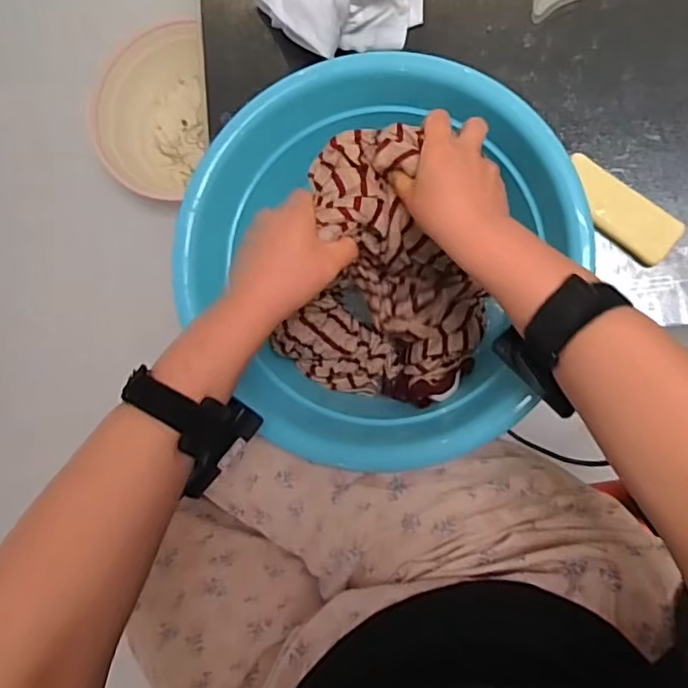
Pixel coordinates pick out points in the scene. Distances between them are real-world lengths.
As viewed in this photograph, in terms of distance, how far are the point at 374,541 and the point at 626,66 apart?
52.4 centimetres

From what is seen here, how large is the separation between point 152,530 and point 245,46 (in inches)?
21.25

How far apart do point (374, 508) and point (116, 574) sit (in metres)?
0.219

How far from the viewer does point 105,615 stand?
33.2cm

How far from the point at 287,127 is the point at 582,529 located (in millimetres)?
425

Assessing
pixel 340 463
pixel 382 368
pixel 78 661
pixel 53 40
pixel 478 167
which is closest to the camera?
pixel 78 661

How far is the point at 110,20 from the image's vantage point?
1608mm

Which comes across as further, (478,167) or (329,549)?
(329,549)

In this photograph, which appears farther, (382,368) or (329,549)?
(382,368)

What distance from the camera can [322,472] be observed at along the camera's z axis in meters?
0.517

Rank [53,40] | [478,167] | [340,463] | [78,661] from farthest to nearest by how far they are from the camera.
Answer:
[53,40]
[340,463]
[478,167]
[78,661]

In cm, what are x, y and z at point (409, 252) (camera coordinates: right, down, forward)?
(5.8, -8.1, 50.4)

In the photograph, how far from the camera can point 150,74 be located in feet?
3.612

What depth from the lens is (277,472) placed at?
0.530 meters

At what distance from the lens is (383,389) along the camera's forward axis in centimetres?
59.3

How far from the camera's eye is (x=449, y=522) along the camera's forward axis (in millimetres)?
480

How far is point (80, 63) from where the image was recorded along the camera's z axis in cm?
164.1

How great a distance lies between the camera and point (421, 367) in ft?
1.835

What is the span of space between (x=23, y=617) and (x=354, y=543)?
10.00 inches

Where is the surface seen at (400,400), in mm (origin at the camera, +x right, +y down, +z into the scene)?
(55, 50, 563)

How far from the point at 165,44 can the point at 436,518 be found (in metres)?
1.036

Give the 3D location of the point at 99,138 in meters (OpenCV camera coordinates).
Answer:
(-0.429, -0.365, 1.027)

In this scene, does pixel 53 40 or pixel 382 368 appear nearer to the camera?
pixel 382 368
